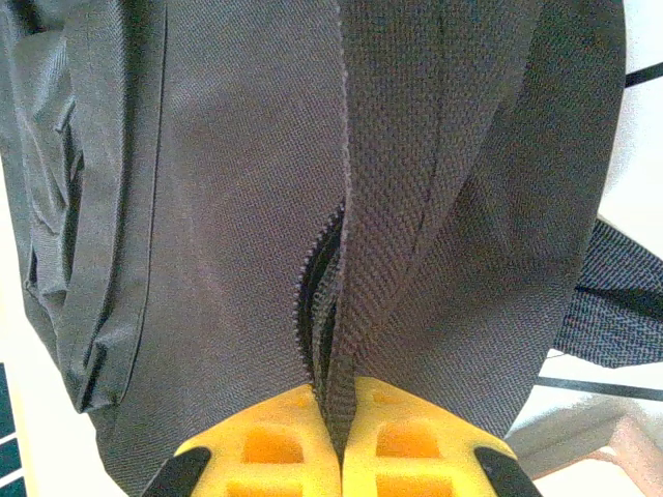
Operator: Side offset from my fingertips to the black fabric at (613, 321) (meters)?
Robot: right 0.087
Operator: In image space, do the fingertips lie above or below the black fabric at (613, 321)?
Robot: below
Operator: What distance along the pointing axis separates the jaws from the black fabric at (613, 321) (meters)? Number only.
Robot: 0.038
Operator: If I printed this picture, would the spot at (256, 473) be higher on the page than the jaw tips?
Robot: no
